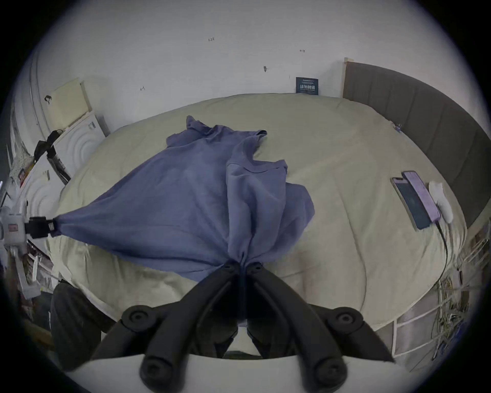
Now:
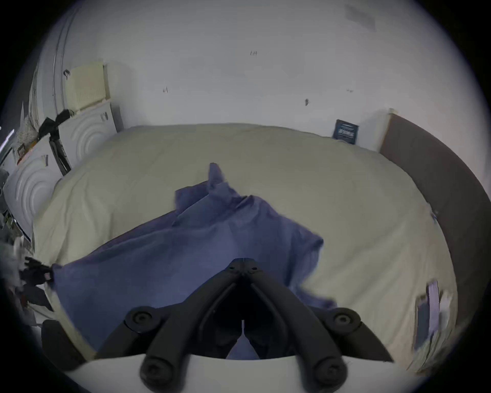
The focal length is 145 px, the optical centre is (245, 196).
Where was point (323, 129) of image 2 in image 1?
[285, 88]
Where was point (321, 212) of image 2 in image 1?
[272, 127]
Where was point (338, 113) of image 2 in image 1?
[296, 72]
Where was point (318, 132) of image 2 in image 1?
[280, 91]
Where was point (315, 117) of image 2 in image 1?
[275, 79]
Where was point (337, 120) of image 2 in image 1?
[297, 78]
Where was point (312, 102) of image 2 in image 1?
[270, 68]
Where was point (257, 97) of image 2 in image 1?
[221, 74]
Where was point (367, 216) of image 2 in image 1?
[315, 126]
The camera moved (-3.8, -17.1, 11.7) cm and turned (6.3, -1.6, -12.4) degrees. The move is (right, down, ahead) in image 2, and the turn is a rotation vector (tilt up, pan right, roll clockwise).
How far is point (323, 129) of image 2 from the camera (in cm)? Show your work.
In image 1: (285, 88)
Lens distortion: too large to triangulate
Depth ~ 77.7 cm
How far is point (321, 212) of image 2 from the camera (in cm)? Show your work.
In image 1: (272, 127)
Lens distortion: too large to triangulate
Depth ~ 28.8 cm
